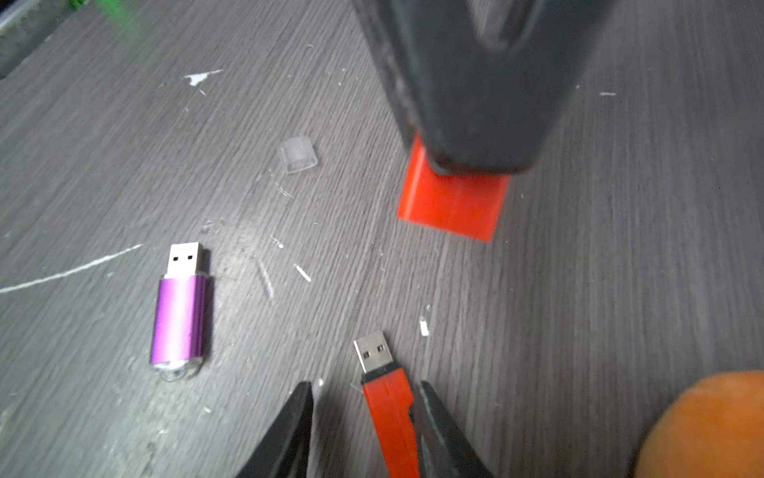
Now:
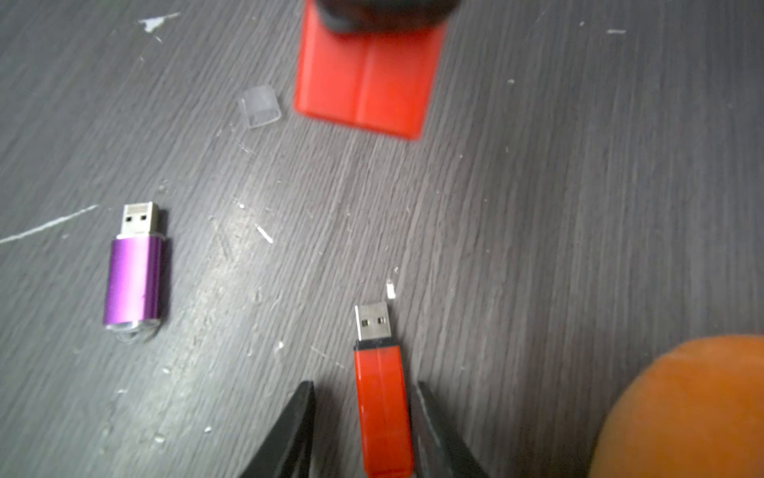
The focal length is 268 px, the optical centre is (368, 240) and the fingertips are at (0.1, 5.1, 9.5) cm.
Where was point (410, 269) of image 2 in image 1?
[441, 307]
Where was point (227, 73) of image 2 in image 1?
[266, 124]
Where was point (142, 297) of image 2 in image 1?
[188, 335]
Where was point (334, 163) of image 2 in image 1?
[366, 206]
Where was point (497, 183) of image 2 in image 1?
[516, 226]
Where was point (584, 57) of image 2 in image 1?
[582, 115]
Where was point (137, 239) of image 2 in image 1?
[184, 278]
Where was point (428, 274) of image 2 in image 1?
[458, 312]
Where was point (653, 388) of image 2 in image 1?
[684, 422]
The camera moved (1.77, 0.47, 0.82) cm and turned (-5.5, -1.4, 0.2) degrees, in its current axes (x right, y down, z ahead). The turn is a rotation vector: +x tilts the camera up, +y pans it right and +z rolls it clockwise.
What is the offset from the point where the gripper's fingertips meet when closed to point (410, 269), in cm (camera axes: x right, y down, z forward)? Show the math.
Match in image 1: (441, 307)
Lens distortion: small
Corrected for the turn = (441, 307) rotated by (5.5, 1.4, -0.2) degrees = (447, 280)
Disparity in x = 447 − 410 = 37 px
Pixels from centre = 447 − 368 = 79 px
Depth = (focal length × move right − pixels from centre × move ahead) ÷ disparity = (268 × 1.77 − 79 × 0.82) ÷ 37 = (474.36 − 64.78) ÷ 37 = 409.58 ÷ 37 = 11.1 cm
Right of the camera = (x − centre x) × depth ÷ focal length = (410 − 368) × 11.1 ÷ 268 = 1.7 cm
Down from the camera = (y − centre y) × depth ÷ focal length = (269 − 240) × 11.1 ÷ 268 = 1.2 cm
Offset = (right, down, depth) − fingertips = (1.7, 1.2, 11.1) − (0.1, 5.1, 9.5) = (1.6, -3.9, 1.6) cm
Between the fingers? no
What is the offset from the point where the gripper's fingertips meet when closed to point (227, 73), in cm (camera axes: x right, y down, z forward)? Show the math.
Match in image 1: (266, 124)
Lens distortion: small
Corrected for the turn = (266, 124) rotated by (5.5, 1.4, -0.2) degrees = (268, 94)
Disparity in x = 268 − 227 = 41 px
Pixels from centre = 268 − 368 = -100 px
Depth = (focal length × move right − pixels from centre × move ahead) ÷ disparity = (268 × 1.77 − (-100) × 0.82) ÷ 41 = (474.36 − (-82)) ÷ 41 = 556.36 ÷ 41 = 13.6 cm
Right of the camera ≈ -7.1 cm
Down from the camera ≈ -7.9 cm
Offset = (right, down, depth) − fingertips = (-7.1, -7.9, 13.6) − (0.1, 5.1, 9.5) = (-7.2, -13.0, 4.1) cm
Between the fingers? no
